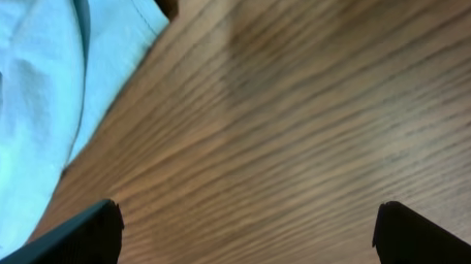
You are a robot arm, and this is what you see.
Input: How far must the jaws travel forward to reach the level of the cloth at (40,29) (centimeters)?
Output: 10.1
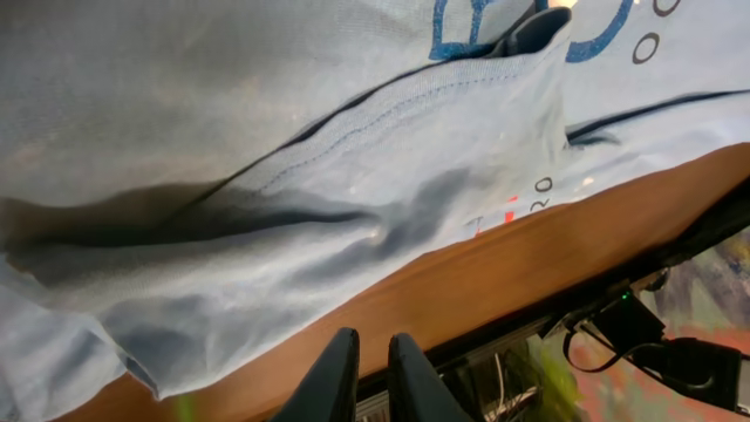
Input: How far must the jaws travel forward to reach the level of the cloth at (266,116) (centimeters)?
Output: 5.7
